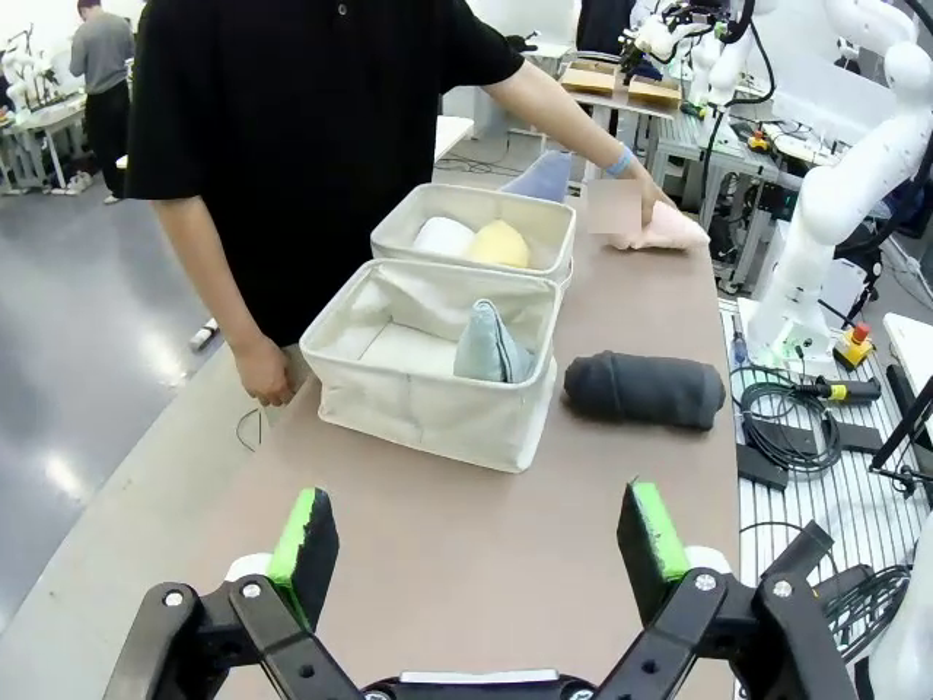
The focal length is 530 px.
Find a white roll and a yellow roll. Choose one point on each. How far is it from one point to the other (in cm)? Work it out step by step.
White roll: at (445, 236), depth ~ 86.6 cm
Yellow roll: at (500, 242), depth ~ 86.6 cm
Difference in the image plane ~ 9.3 cm
Depth difference = 86.6 - 86.6 = 0.0 cm
Distance = sqrt(difference in the image plane**2 + depth difference**2) = sqrt(9.3**2 + 0.0**2) = 9.3 cm
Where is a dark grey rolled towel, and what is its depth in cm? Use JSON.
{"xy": [643, 390], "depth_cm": 63.6}
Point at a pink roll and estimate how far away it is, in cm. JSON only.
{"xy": [662, 228], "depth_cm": 99.3}
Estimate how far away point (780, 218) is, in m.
2.169
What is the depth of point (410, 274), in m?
0.733
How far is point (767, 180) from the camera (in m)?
2.013
